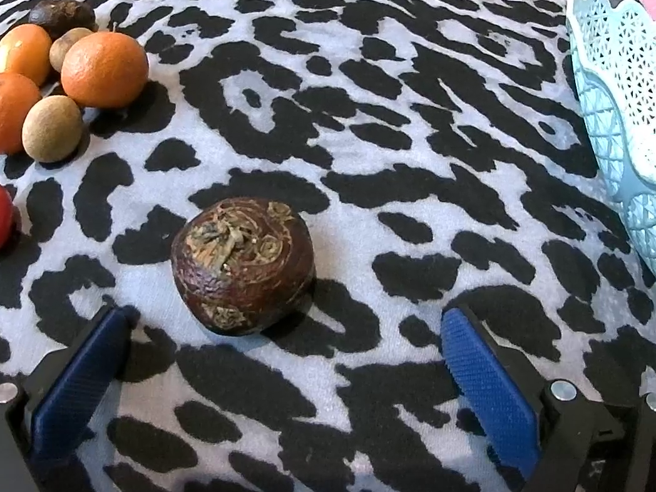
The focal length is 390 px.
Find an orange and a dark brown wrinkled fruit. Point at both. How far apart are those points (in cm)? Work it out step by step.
Orange: at (105, 71), depth ≈ 13.7 cm
Dark brown wrinkled fruit: at (241, 260), depth ≈ 9.9 cm
Offset in the image plane ≈ 9.0 cm
Depth offset = 13.7 - 9.9 = 3.8 cm
Straight-line distance = sqrt(offset in the image plane^2 + depth offset^2) = sqrt(9.0^2 + 3.8^2) = 9.8 cm
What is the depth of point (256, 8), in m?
0.20
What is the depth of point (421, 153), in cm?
14.0
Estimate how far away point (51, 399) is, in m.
0.06
